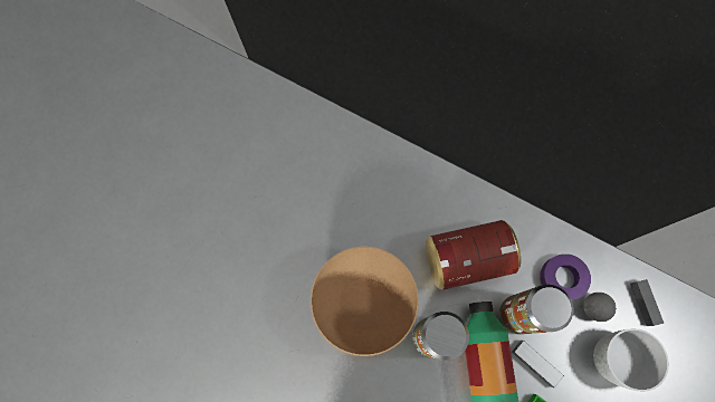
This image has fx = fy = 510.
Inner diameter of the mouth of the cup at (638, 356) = 0.071m
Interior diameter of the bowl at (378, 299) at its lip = 0.133m
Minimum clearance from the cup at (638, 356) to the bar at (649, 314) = 0.026m
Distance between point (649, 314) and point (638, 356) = 0.058m
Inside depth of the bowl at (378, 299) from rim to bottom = 0.067m
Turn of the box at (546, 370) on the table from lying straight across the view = 42 degrees
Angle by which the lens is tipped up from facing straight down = 16 degrees
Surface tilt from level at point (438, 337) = 0 degrees
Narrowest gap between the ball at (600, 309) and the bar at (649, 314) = 0.041m
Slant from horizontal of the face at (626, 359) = 0 degrees
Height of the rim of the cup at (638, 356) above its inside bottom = 0.048m
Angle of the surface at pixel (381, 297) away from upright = 90 degrees
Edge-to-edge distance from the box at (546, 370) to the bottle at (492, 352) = 0.012m
